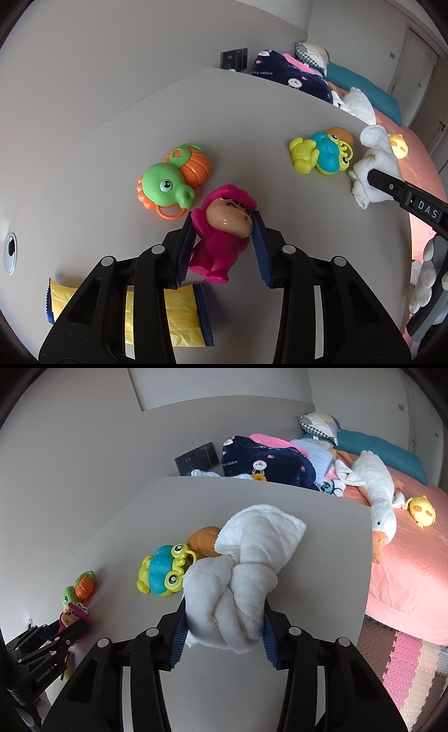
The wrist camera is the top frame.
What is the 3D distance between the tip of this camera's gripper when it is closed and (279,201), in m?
0.057

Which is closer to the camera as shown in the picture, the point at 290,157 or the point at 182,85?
the point at 290,157

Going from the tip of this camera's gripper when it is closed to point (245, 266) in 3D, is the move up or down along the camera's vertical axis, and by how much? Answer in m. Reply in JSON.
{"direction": "down", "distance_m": 0.031}

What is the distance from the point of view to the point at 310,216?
144mm

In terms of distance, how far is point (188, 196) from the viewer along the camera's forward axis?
0.129m

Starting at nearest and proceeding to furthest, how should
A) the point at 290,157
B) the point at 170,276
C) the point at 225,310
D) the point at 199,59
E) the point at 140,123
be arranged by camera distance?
the point at 170,276, the point at 225,310, the point at 290,157, the point at 140,123, the point at 199,59

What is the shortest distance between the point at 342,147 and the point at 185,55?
34.9 centimetres

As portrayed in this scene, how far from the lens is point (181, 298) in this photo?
0.092 m

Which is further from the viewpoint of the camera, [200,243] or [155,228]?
[155,228]

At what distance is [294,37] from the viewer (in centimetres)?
103.1

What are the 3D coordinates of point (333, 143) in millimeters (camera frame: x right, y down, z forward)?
(126, -40, 169)

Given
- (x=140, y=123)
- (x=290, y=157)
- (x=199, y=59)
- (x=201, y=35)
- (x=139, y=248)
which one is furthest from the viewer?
(x=199, y=59)

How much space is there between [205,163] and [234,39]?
498 mm

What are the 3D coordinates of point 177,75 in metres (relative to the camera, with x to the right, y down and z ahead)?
(-0.103, -0.222, 0.316)

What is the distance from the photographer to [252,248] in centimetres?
12.5

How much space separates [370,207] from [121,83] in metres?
0.400

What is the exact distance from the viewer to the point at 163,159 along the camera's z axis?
0.178m

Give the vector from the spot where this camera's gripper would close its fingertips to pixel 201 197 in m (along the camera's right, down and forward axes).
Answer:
(-0.020, -0.018, 0.021)

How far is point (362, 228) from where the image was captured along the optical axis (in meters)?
0.135

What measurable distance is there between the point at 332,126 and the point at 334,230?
19.7 cm

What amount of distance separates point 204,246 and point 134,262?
40 mm

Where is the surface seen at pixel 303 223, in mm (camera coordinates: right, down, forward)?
(70, 41, 140)

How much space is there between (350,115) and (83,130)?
20.02 inches

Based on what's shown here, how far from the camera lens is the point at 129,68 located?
0.694 feet

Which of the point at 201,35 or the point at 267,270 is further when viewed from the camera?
the point at 201,35

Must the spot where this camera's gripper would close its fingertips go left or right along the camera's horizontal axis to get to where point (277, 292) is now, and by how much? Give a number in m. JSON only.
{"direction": "right", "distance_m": 0.039}

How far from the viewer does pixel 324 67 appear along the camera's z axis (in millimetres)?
1246
